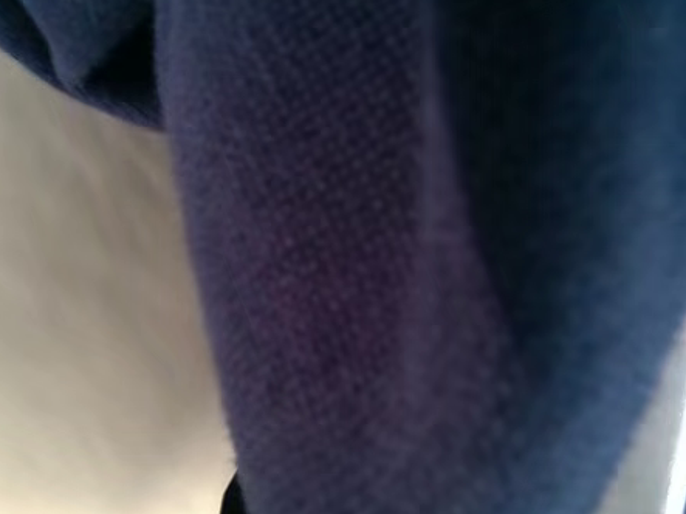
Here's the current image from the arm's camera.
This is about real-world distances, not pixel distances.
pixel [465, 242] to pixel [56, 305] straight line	8.2 centimetres
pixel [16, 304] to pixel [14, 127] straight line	3.0 centimetres
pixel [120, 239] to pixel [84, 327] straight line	1.7 centimetres
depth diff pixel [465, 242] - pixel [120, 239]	-5.8 centimetres
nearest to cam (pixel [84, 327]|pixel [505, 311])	Pixel [505, 311]
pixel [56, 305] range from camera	10.4 centimetres
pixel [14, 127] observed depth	9.8 centimetres
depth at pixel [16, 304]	10.2 centimetres
